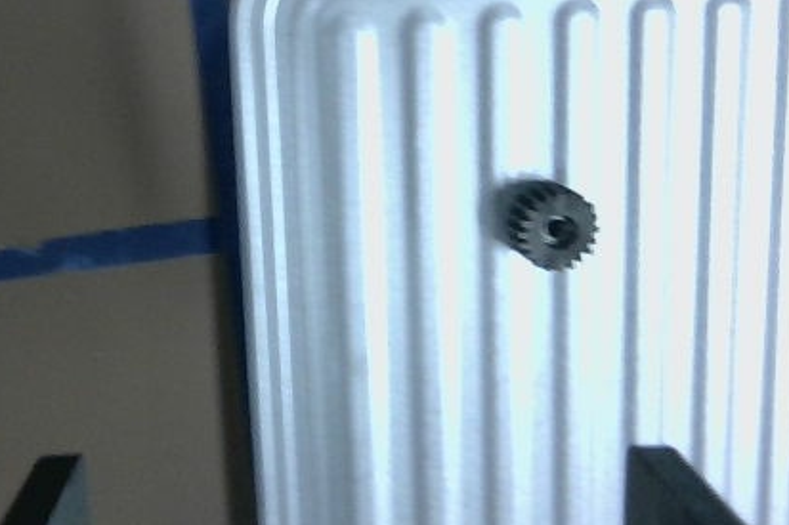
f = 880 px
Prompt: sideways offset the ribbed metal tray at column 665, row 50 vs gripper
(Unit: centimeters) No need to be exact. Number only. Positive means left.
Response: -9

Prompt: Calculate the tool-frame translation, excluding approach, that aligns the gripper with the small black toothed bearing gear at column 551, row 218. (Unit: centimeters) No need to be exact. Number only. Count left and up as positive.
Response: -6, 4

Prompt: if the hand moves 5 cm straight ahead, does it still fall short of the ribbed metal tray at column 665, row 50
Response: Yep

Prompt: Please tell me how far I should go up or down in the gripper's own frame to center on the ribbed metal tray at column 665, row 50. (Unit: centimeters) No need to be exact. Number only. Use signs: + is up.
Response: 8

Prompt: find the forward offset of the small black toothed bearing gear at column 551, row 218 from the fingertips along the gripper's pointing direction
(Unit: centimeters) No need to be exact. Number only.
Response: 7

